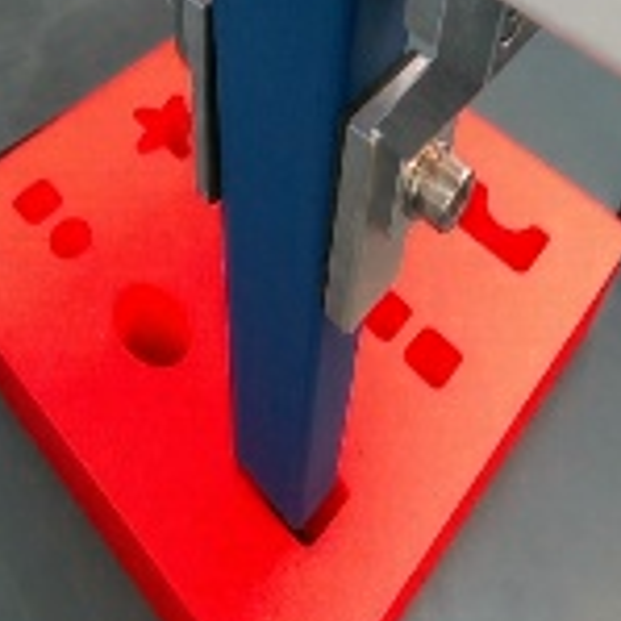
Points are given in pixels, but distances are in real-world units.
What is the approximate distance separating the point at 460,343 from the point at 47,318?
0.163 metres

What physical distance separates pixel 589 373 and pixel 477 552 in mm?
98

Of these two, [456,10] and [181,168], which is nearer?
[456,10]

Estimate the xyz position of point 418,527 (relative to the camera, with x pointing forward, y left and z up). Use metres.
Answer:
(0.221, -0.036, -0.055)

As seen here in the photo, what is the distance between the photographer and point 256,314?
0.540 ft

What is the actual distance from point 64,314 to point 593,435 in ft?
0.774

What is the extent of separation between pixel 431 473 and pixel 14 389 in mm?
166

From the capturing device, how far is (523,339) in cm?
26.6

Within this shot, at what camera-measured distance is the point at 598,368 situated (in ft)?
1.069

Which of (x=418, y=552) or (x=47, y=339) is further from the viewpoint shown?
(x=47, y=339)

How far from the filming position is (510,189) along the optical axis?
12.19 inches

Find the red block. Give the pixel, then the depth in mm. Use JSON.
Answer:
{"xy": [127, 448], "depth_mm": 225}

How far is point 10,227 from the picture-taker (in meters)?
0.272

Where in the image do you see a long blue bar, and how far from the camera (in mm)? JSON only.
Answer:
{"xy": [293, 281], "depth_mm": 146}

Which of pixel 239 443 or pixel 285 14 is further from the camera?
pixel 239 443

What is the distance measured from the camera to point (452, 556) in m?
0.270

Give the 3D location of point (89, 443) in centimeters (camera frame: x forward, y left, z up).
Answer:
(22.4, 7.8, -3.6)

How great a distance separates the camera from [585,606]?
0.265 meters

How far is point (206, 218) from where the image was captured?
0.284 meters
